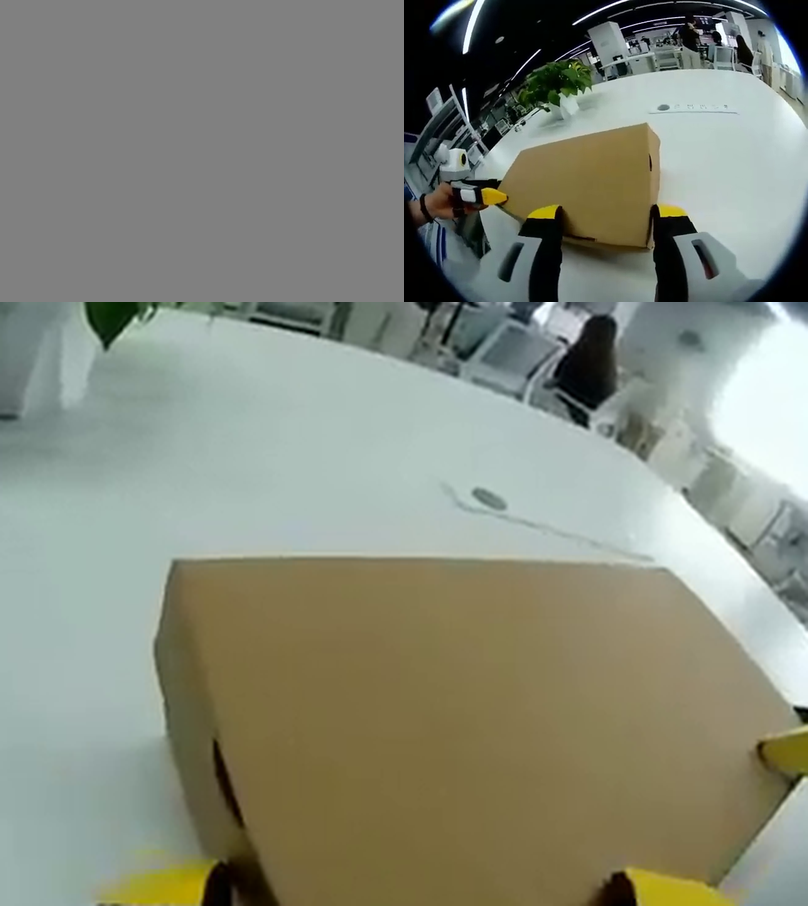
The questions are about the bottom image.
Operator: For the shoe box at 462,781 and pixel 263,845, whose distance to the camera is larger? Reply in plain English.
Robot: Of the shoe box at 462,781 and pixel 263,845, the more remote from the camera is the shoe box at 462,781.
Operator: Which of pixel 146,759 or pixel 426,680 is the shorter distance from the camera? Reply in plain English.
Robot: Between pixel 146,759 and pixel 426,680, the one more in the foreground is pixel 426,680.
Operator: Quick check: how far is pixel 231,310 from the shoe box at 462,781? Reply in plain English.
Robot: Taking depth into account, pixel 231,310 and the shoe box at 462,781 are 3285mm apart.
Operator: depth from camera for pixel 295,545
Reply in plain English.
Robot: From the lens, pixel 295,545 is about 336mm away.
